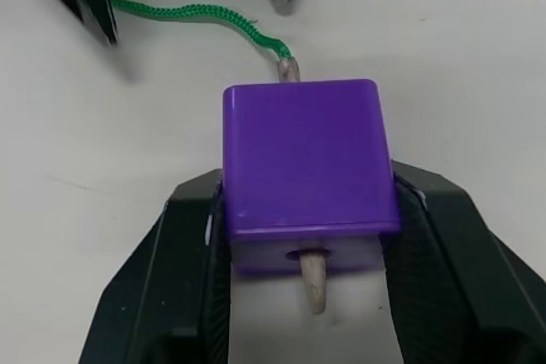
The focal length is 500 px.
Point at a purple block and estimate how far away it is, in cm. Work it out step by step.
Pixel: (308, 168)
Edges: (303, 82), (315, 250)
Span in the image = √((315 − 303)² + (250 − 82)²) = 168 px
Actual span ≈ 3.1 cm
Distance = focal length × actual span ÷ span in the image = 500 × 3.1 ÷ 168 = 9.2 cm
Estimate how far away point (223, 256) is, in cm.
7.8
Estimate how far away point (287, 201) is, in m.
0.082
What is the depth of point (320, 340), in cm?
9.6
